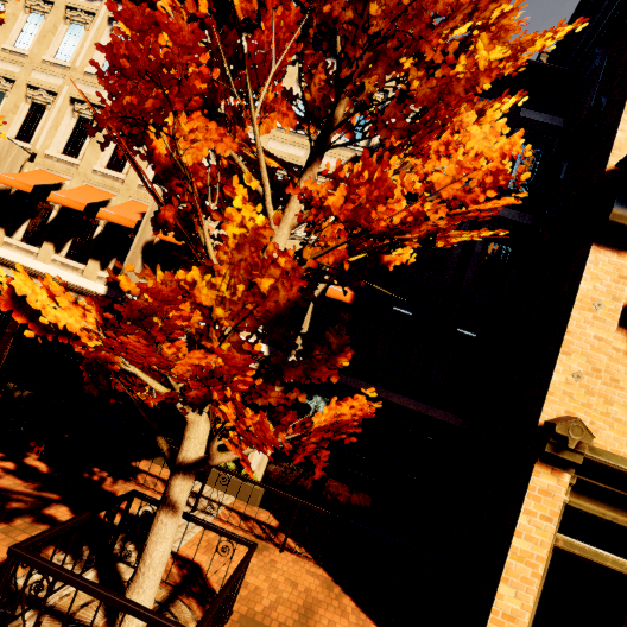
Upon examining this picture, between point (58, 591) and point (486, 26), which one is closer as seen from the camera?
point (486, 26)

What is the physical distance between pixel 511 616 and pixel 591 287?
4871 mm

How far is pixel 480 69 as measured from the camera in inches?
151

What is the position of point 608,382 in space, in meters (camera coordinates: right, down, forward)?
(4.55, 1.08, 5.59)

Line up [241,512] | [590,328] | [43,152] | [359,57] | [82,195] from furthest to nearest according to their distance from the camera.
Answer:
[43,152], [82,195], [241,512], [590,328], [359,57]

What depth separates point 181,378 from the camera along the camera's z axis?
324cm

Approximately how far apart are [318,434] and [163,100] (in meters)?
3.33

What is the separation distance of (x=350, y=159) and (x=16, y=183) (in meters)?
9.44

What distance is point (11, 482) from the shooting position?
266 inches

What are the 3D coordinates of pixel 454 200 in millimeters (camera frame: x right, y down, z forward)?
(1466, -1167, 3924)

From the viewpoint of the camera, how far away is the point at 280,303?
12.4 feet

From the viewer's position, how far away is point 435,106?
4117mm

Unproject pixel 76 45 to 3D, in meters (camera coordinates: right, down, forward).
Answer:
(-7.76, -8.78, 13.30)

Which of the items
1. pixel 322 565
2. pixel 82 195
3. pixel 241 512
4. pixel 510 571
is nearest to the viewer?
pixel 510 571

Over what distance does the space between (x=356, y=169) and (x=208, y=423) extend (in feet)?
10.9

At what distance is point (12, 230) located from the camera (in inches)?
485

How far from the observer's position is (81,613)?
4.48m

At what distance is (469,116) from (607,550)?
643 cm

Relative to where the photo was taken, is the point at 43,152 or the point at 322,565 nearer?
the point at 322,565

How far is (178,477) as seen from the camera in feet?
14.6

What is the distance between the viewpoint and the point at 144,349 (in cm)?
283

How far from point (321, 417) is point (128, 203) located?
10097 millimetres

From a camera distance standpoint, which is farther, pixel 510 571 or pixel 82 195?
pixel 82 195
